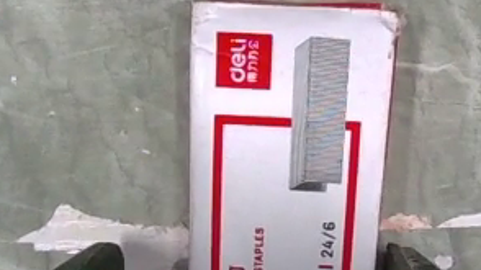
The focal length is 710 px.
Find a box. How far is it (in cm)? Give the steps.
Pixel: (292, 61)
Endpoints: (191, 176), (382, 184)
Span in pixels = sqrt((382 - 191)**2 + (184 - 176)**2) = 191 px
Real span ~ 3.7 cm
Depth = focal length * real span / span in pixels = 710 * 3.7 / 191 = 13.8 cm
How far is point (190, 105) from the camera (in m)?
0.146
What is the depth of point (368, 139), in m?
0.134
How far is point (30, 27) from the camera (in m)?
0.144
